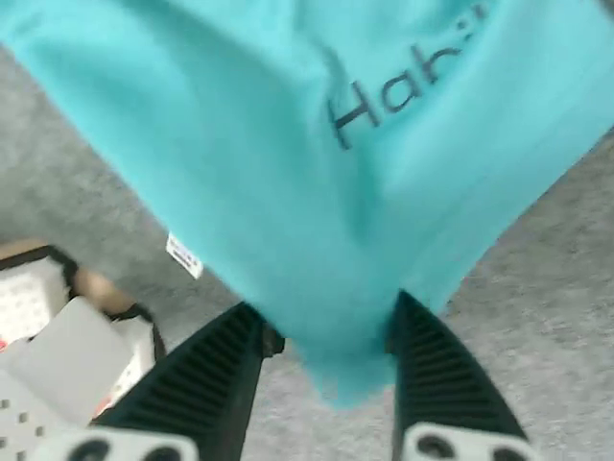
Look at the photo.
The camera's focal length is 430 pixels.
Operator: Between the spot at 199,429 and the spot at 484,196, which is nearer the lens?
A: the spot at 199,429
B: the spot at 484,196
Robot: A: the spot at 199,429
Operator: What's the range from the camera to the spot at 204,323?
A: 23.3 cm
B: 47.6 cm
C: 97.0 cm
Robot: A: 23.3 cm
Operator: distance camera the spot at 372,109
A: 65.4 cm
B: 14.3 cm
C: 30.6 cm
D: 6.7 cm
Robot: B: 14.3 cm
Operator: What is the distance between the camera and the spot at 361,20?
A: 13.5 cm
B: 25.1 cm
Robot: A: 13.5 cm
